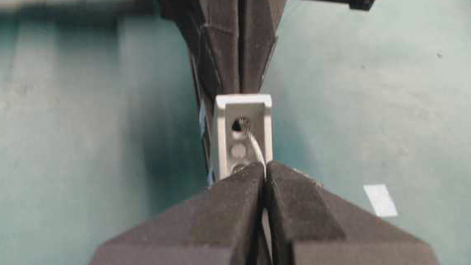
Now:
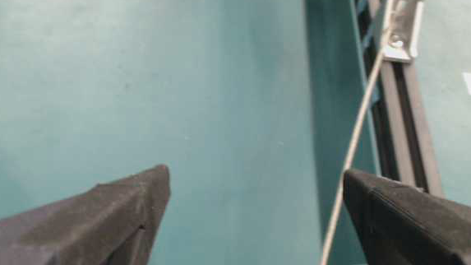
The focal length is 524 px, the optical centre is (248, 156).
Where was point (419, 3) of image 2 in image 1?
[265, 118]
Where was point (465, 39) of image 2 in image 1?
[360, 138]
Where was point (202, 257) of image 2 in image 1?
out of view
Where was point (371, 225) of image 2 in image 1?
on the gripper
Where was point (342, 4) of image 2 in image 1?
[193, 119]
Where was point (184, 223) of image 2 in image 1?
out of view
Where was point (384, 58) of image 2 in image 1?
hidden
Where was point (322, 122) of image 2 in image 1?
out of view
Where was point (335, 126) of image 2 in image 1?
out of view
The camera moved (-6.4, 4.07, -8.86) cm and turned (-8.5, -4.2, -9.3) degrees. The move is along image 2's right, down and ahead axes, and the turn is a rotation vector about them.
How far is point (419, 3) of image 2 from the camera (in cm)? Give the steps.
In image 1: (265, 118)
Lens distortion: small
Corrected for the turn = (265, 118) rotated by (8.5, 4.2, 9.3) degrees = (317, 45)
Parallax in x = 317 - 419 = -102 px
Pixels from centre = 317 - 248 = 69 px
Depth = (focal length × move right - pixels from centre × move ahead) / parallax = (524 × (-6.4) - 69 × (-8.86)) / (-102) = (-3353.6 - (-611.34)) / (-102) = -2742.26 / (-102) = 26.9 cm
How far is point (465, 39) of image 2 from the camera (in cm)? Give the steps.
In image 1: (360, 138)
Lens distortion: small
Corrected for the turn = (360, 138) rotated by (8.5, 4.2, 9.3) degrees = (411, 81)
Parallax in x = 411 - 465 = -54 px
Pixels from centre = 411 - 248 = 163 px
Depth = (focal length × move right - pixels from centre × move ahead) / parallax = (524 × (-6.4) - 163 × (-8.86)) / (-54) = (-3353.6 - (-1444.18)) / (-54) = -1909.42 / (-54) = 35.4 cm
